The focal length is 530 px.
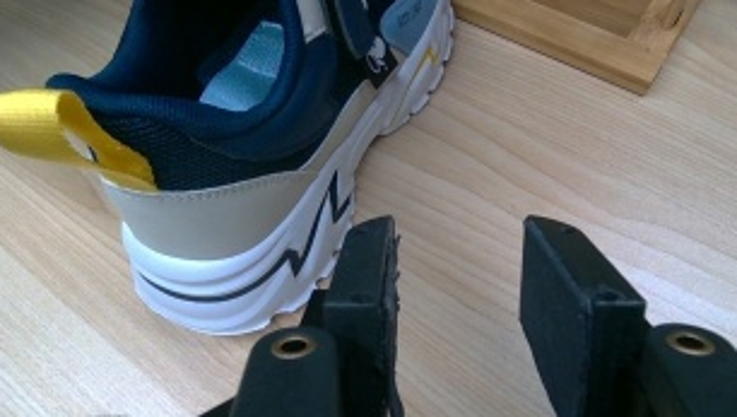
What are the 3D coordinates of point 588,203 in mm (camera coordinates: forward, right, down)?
(215, 94, -2)

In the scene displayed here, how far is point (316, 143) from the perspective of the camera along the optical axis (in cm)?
18.4

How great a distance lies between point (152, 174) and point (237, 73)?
0.188 feet

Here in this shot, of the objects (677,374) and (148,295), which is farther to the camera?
(148,295)

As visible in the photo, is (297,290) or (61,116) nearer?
(61,116)

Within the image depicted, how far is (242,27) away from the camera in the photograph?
0.21 meters

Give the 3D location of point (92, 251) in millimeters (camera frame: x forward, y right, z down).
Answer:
(240, -120, 19)

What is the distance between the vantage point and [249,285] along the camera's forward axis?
0.625 ft

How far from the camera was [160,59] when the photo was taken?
188 mm

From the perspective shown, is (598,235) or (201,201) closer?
(201,201)

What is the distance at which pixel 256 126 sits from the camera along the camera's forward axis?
15.9cm

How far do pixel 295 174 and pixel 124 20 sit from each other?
0.20 metres

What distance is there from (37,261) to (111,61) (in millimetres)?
112

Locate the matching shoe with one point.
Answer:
[256,87]

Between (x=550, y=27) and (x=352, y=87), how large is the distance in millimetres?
120

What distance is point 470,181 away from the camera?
0.23 metres

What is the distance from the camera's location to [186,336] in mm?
214

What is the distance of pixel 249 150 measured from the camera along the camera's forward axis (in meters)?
0.16
